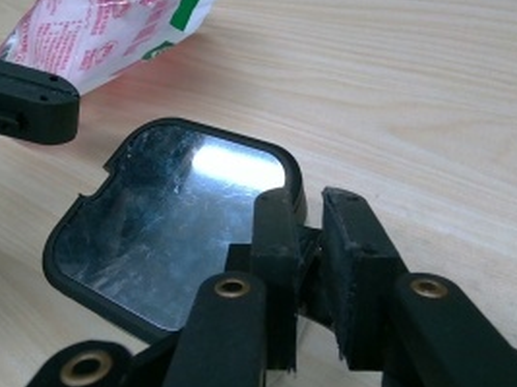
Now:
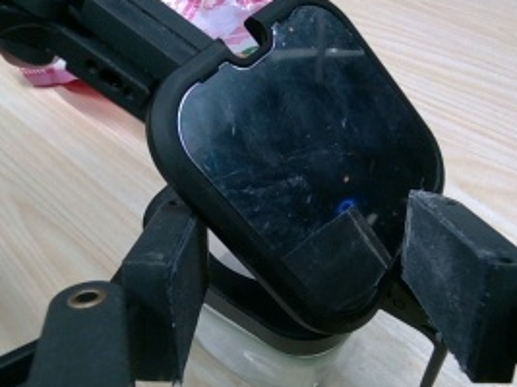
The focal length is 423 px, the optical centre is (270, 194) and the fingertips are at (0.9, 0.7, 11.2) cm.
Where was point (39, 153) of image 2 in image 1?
out of view
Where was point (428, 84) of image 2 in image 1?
[353, 31]
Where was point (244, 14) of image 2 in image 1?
[147, 15]
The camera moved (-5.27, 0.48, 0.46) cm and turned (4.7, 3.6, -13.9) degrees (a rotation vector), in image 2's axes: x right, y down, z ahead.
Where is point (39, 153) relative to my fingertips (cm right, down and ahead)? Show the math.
Same point in image 1: out of view, so can't triangulate
Depth by eye ≈ 26.7 cm
Right of the camera = (x - centre x) · depth / focal length = (39 - 270) · 26.7 / 423 = -14.6 cm
Down from the camera = (y - centre y) · depth / focal length = (153 - 194) · 26.7 / 423 = -2.6 cm
Offset = (right, down, depth) - fingertips = (-14.6, -2.6, 26.7) - (0.9, 0.7, 11.2) = (-15.5, -3.3, 15.5) cm
Between the fingers? no
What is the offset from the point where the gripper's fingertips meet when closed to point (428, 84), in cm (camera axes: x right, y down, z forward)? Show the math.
Same point in image 1: (353, 31)
Lens distortion: small
Corrected for the turn = (353, 31) rotated by (-4.7, -3.6, 13.9) degrees = (355, 92)
Disparity in x = 355 - 428 = -73 px
Pixels from centre = 355 - 270 = 85 px
Depth = (focal length · move right - pixels from centre · move ahead) / disparity = (423 · (-5.27) - 85 · 0.46) / (-73) = (-2229.21 - 39.1) / (-73) = -2268.31 / (-73) = 31.1 cm
Right of the camera = (x - centre x) · depth / focal length = (428 - 270) · 31.1 / 423 = 11.6 cm
Down from the camera = (y - centre y) · depth / focal length = (84 - 194) · 31.1 / 423 = -8.1 cm
Offset = (right, down, depth) - fingertips = (11.6, -8.1, 31.1) - (0.9, 0.7, 11.2) = (10.7, -8.8, 19.9) cm
Between the fingers? no
